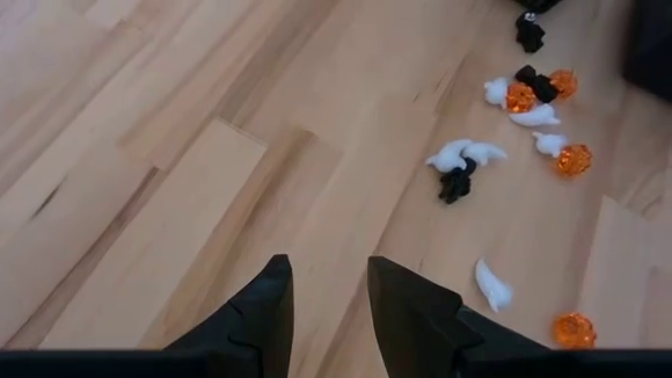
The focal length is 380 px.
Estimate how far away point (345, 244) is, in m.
0.24
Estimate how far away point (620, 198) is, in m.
0.28
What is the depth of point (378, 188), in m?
0.25
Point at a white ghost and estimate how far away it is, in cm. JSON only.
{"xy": [495, 289], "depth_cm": 23.5}
